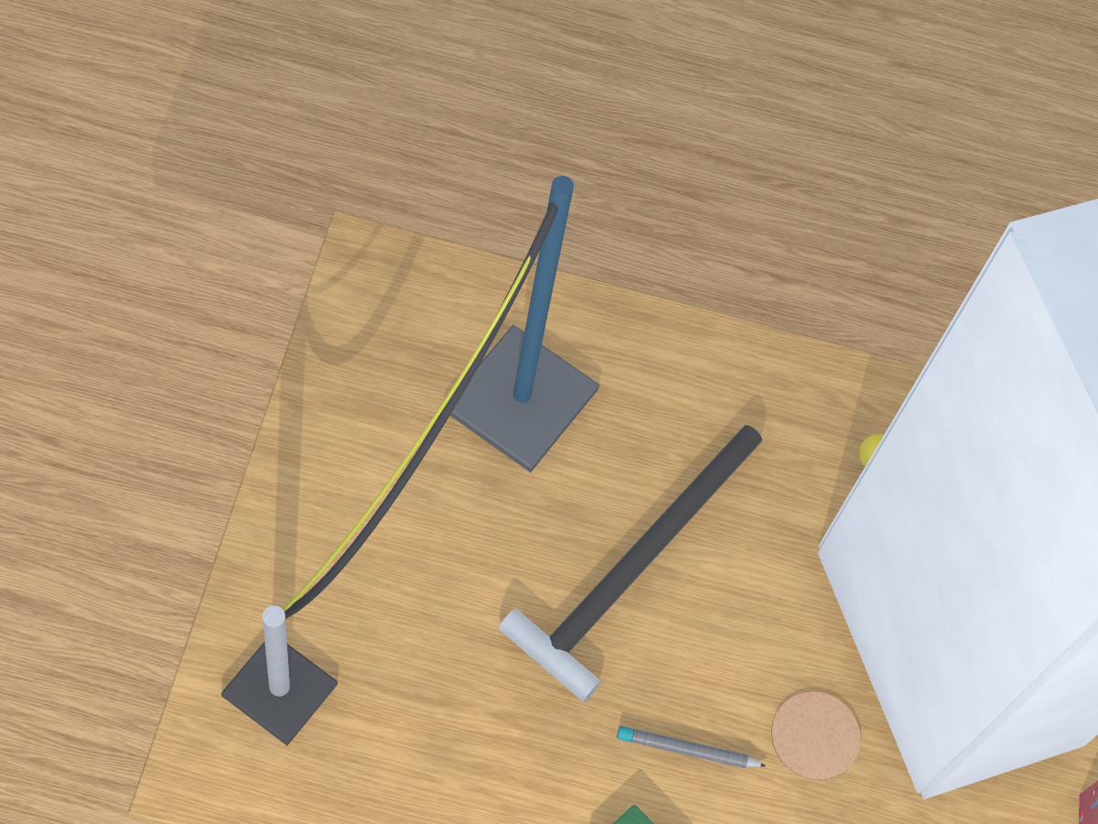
**Question:** For the coaster seen at (815, 735) and the spot at (910, 148), which is farther from the camera?
A) the coaster seen at (815, 735)
B) the spot at (910, 148)
**Answer:** B

**Question:** what depth is the marker seen at (686, 748) at
A) 1.99 m
B) 0.51 m
C) 0.80 m
D) 1.26 m
**Answer:** A

**Question:** What's the front-to-back distance from the hammer seen at (623, 574) to the spot at (632, 236), relative to the camera?
A) 2.29 m
B) 1.18 m
C) 0.61 m
D) 0.31 m
**Answer:** B

